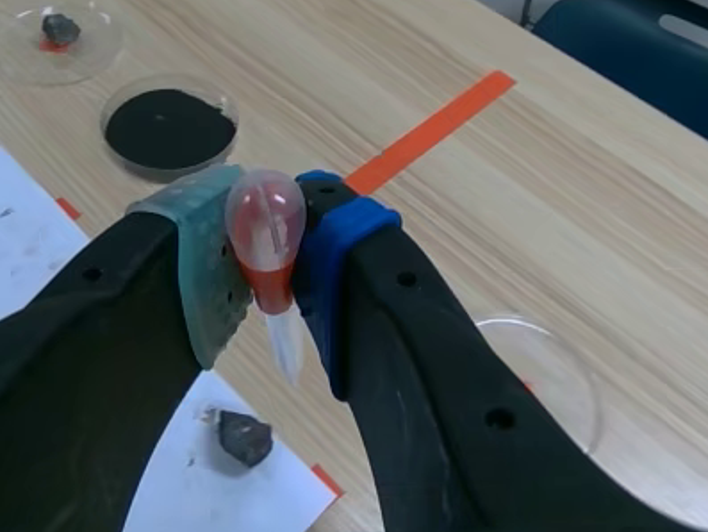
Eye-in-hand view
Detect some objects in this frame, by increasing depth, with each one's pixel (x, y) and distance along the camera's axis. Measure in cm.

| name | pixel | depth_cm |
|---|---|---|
| dark gray rock | [248, 440] | 32.7 |
| petri dish | [546, 363] | 39.0 |
| orange tape strip | [370, 177] | 46.3 |
| petri dish | [157, 127] | 46.3 |
| dark gray rock | [59, 29] | 49.7 |

